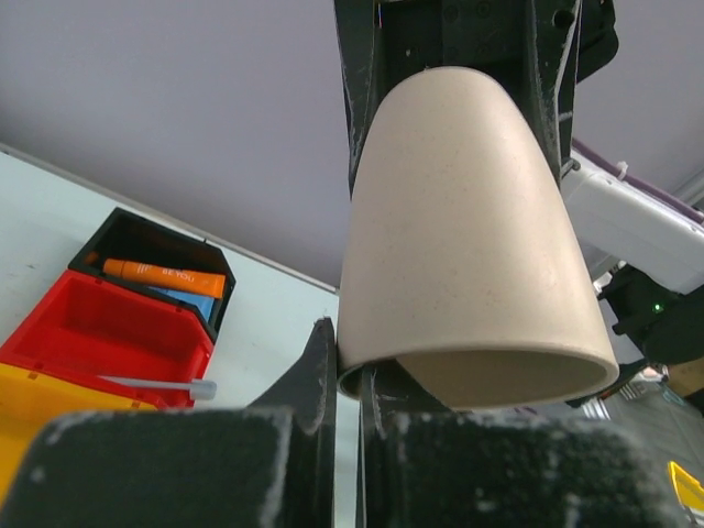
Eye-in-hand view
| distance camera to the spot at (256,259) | 0.75 metres |
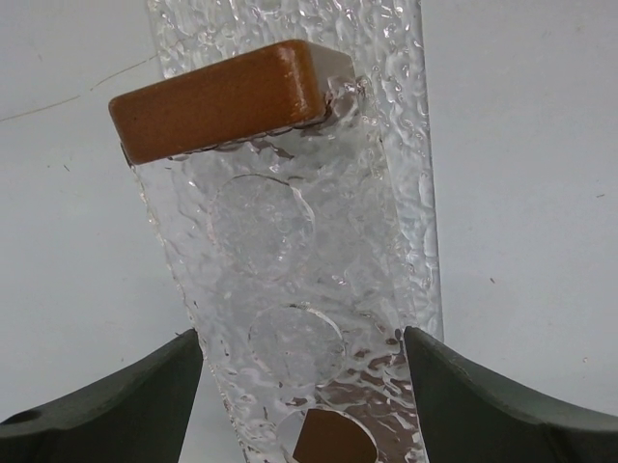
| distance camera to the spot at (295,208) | 0.11 metres |
